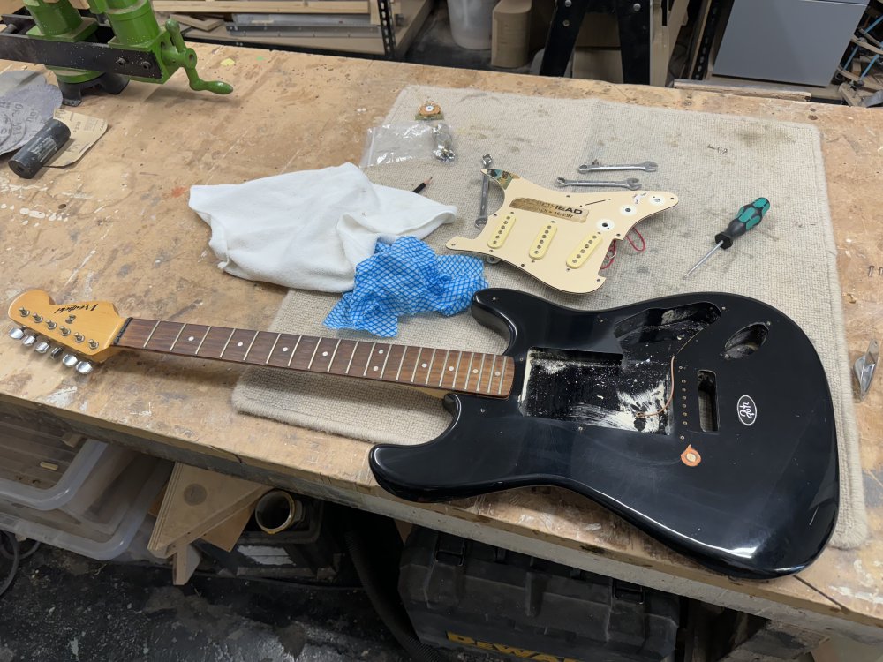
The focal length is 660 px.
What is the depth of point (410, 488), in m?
0.745
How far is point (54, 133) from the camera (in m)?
1.158
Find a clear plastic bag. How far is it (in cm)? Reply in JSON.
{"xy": [407, 143], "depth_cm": 113.3}
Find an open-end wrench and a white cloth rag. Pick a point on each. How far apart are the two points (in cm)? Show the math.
Open-end wrench: pixel (601, 184), depth ≈ 103.3 cm
White cloth rag: pixel (309, 224), depth ≈ 98.7 cm
Offset in the image plane ≈ 45.1 cm
Depth offset = 103.3 - 98.7 = 4.6 cm
Distance = √(offset in the image plane² + depth offset²) = √(45.1² + 4.6²) = 45.3 cm
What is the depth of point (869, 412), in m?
0.812
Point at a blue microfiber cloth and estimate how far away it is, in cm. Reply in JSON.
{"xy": [405, 286], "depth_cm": 89.0}
